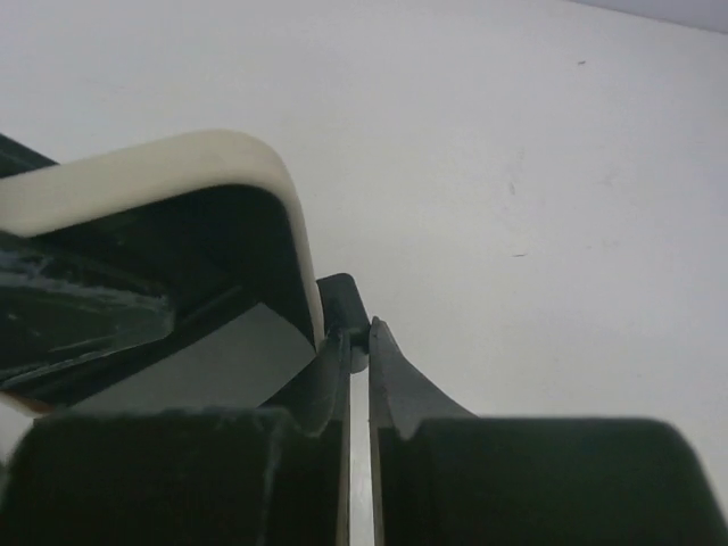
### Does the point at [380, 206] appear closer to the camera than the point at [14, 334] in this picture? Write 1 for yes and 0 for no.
0

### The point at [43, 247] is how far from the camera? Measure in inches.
3

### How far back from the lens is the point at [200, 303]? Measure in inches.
6

